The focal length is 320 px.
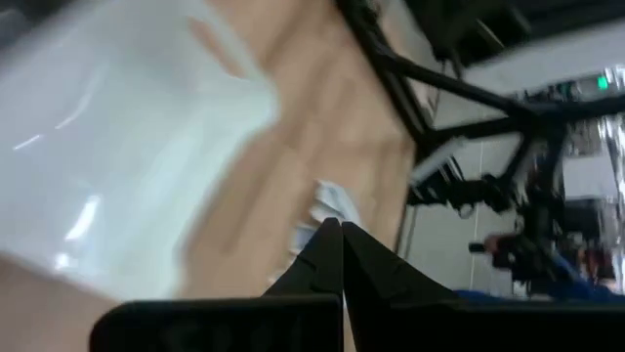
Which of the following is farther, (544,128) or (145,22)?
(544,128)

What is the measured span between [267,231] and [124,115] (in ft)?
0.604

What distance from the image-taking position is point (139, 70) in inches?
10.48

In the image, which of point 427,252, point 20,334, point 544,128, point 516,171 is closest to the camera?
point 20,334

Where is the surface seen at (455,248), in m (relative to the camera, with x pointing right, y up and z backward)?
(1.447, -0.720, -3.248)

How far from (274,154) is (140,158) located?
156 millimetres

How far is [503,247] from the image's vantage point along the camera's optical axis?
692 mm

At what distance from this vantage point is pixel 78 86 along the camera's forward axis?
0.762ft

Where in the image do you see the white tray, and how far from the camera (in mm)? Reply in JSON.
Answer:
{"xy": [107, 147], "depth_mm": 245}

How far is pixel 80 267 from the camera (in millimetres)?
223

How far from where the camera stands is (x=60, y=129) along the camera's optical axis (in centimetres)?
22.2

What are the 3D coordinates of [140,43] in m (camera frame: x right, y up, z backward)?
(-0.147, 0.114, -0.263)

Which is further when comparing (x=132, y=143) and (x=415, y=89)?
(x=415, y=89)

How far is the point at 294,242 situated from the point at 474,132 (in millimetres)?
470

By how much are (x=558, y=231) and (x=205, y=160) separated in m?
0.810

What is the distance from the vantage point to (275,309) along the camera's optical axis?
3.5 centimetres

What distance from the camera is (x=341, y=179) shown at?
0.484 m

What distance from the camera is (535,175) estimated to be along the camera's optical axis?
2.514 ft
